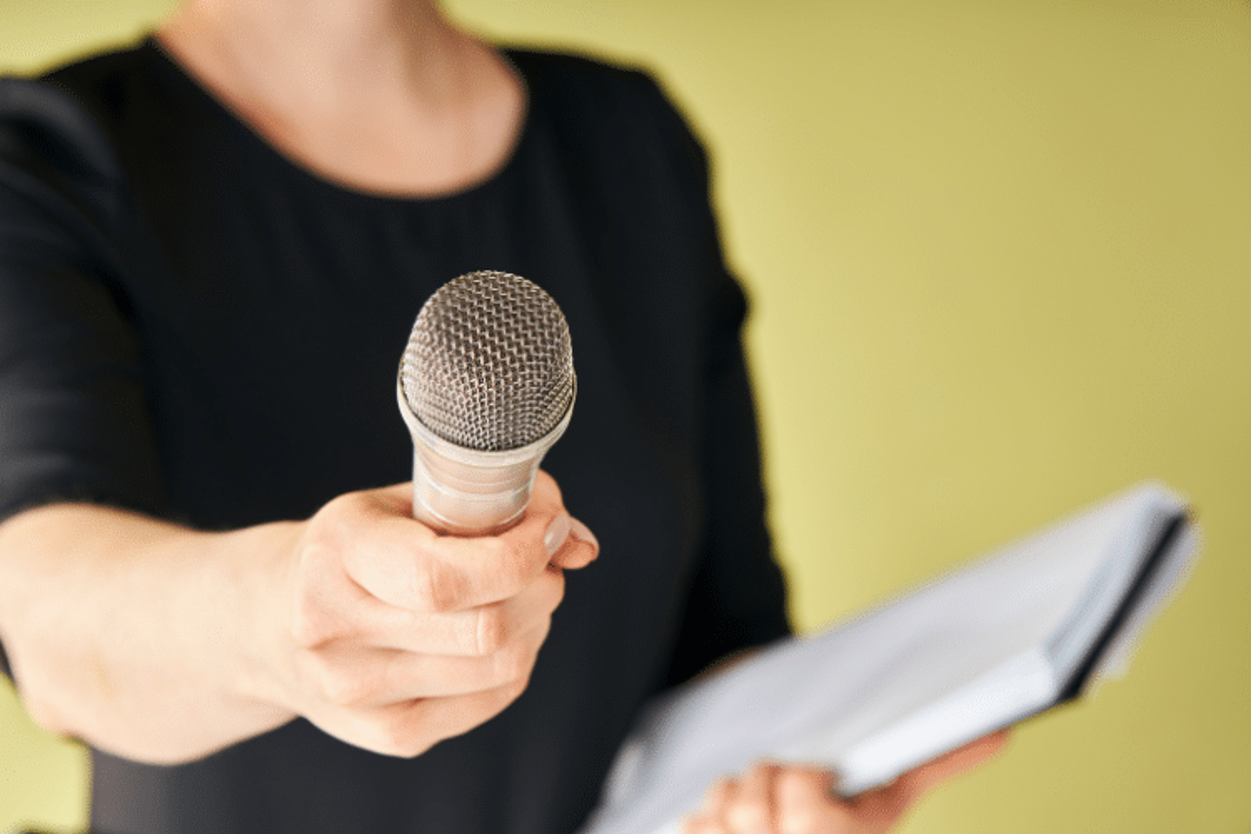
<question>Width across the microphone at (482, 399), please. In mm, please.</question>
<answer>around 52 mm</answer>
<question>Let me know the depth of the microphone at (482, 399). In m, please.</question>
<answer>around 0.292 m</answer>
